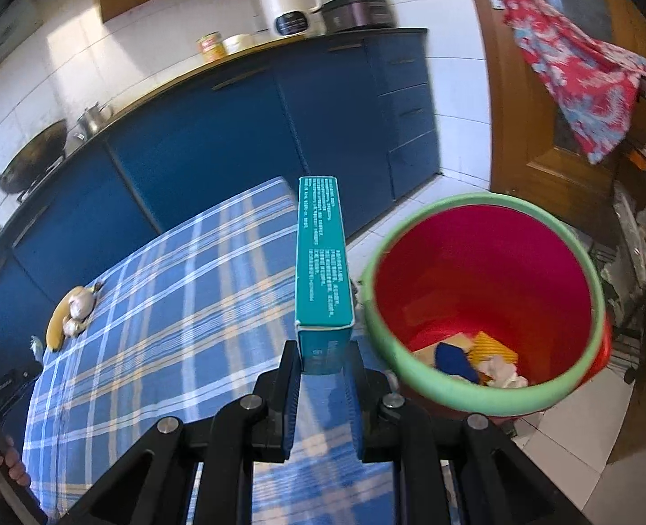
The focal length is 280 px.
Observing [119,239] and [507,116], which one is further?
[507,116]

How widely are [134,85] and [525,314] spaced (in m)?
1.365

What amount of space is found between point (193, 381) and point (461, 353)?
0.343 metres

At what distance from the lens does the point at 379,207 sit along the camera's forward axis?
3.749 ft

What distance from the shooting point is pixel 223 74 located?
55.2 cm

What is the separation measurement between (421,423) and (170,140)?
0.721m

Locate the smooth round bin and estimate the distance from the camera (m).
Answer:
[481,395], 0.136 m

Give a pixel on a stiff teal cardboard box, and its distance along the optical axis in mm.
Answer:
(323, 267), 105 mm

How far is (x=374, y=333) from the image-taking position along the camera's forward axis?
0.201 meters

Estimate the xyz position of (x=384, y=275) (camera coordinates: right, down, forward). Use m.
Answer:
(0.064, 0.013, 0.281)

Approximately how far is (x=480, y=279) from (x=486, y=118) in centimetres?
101.3

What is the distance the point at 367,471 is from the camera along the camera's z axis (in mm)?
119

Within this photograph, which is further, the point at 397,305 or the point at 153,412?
the point at 397,305

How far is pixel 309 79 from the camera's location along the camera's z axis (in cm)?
70.0

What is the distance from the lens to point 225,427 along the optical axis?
0.060m

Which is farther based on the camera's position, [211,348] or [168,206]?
[168,206]

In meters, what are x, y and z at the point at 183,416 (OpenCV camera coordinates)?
(-0.109, 0.118, 0.170)

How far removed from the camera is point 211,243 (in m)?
0.340

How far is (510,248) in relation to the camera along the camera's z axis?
0.290m
